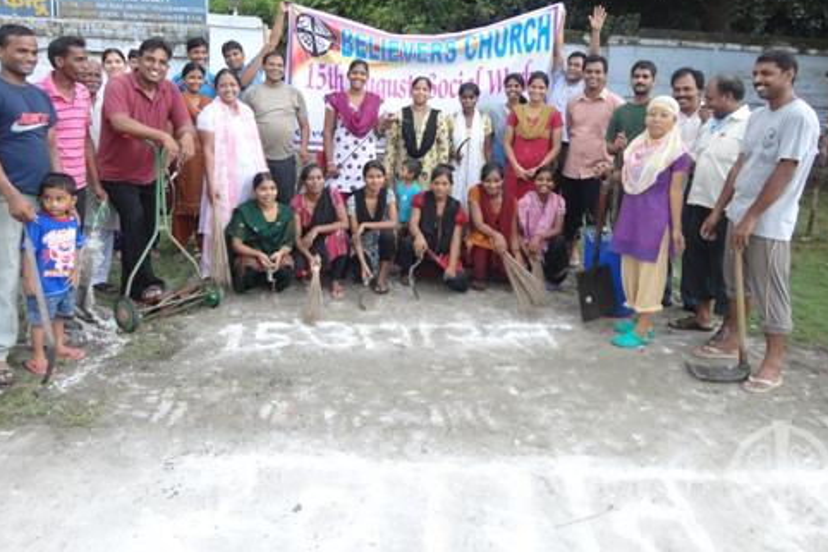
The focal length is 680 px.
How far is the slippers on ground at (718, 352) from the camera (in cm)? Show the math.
Endpoints: (692, 351), (738, 355)
True size ≈ 27.2 cm
Size in pixels = √((738 - 692)² + (355 - 351)²) = 46 px
Depth = focal length × true size / size in pixels = 680 × 27.2 / 46 = 402.1 cm
